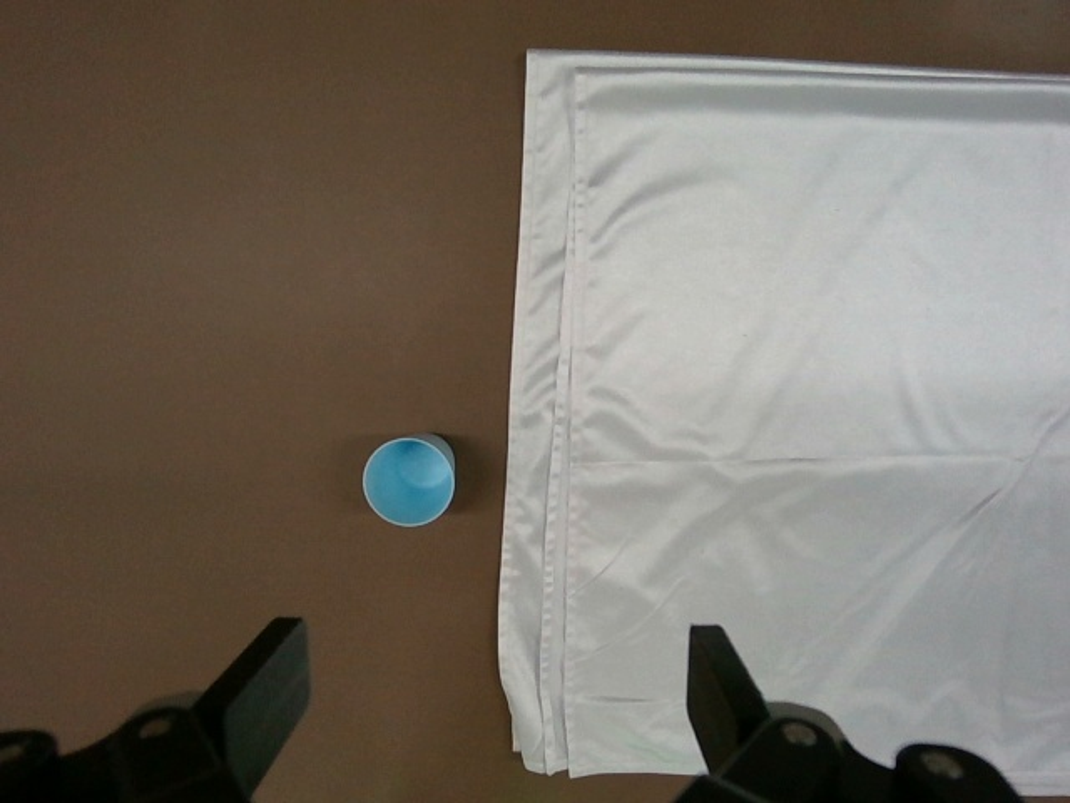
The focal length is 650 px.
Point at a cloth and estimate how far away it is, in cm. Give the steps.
Location: (789, 402)
Opposite edges: (784, 697), (808, 64)
Apparent size = √((808 - 784)² + (697 - 64)²) = 633 px
Real size ≈ 61.0 cm
Depth = focal length × real size / apparent size = 650 × 61.0 / 633 = 62.6 cm
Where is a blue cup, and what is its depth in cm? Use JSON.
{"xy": [410, 480], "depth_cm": 62.9}
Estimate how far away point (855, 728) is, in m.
0.664
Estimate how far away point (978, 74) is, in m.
0.576
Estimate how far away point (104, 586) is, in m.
0.638
